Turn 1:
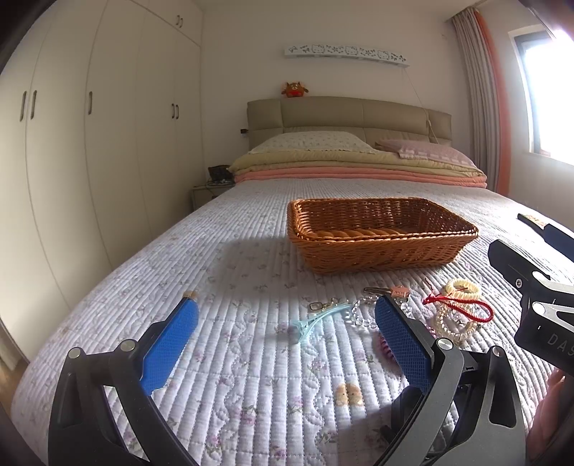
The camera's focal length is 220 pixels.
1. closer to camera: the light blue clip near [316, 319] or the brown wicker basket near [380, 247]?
the light blue clip
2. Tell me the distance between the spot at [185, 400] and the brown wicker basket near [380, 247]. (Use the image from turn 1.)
approximately 24.6 cm
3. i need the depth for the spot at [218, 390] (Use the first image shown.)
approximately 13.5 cm
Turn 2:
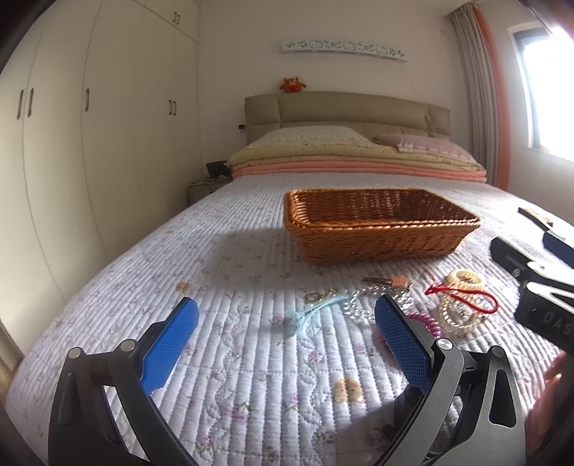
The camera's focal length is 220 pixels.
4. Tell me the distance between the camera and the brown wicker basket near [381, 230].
approximately 22.1 cm
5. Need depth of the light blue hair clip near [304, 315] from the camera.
approximately 19.7 cm
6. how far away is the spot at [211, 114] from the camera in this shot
approximately 175.8 cm
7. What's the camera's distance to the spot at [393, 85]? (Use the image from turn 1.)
approximately 150.8 cm
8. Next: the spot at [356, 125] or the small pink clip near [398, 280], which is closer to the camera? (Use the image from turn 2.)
the small pink clip near [398, 280]
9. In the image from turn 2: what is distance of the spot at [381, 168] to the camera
approximately 113.4 cm
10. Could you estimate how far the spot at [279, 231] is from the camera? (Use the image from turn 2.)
approximately 38.6 cm
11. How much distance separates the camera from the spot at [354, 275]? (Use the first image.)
approximately 27.9 cm
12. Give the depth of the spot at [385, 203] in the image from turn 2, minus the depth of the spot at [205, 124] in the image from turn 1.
-142.8 cm
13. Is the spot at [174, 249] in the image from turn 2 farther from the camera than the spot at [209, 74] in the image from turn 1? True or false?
false
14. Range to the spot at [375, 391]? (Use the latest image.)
approximately 11.6 cm
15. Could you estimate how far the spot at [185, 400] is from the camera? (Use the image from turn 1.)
approximately 12.2 cm
